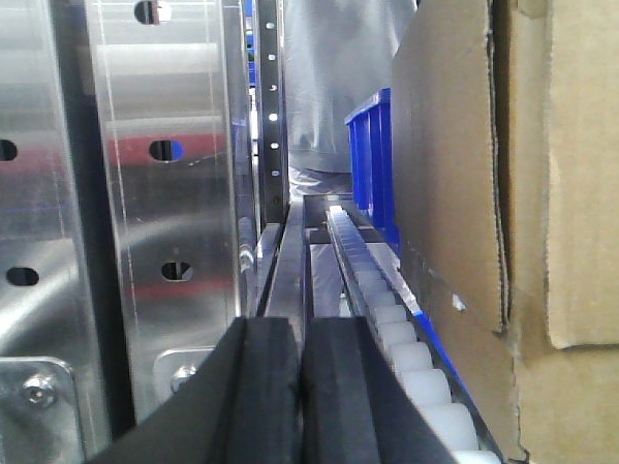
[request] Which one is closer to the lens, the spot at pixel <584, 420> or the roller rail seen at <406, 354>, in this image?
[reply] the spot at pixel <584, 420>
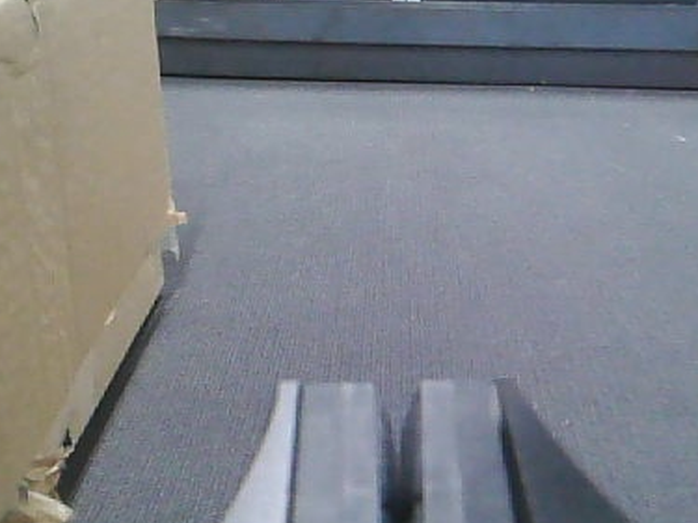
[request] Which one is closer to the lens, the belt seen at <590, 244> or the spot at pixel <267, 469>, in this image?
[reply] the spot at pixel <267, 469>
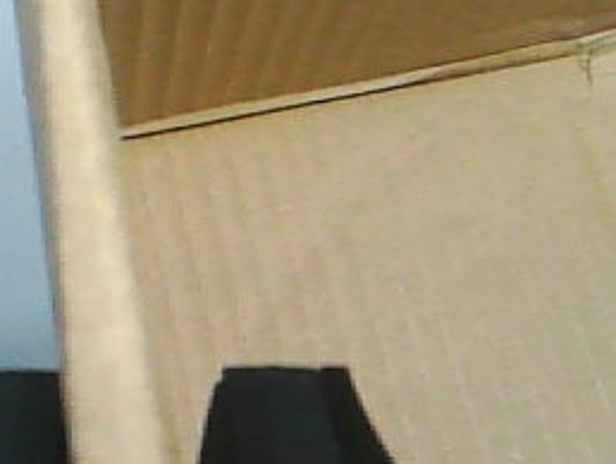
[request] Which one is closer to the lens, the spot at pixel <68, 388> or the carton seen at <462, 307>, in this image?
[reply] the spot at pixel <68, 388>
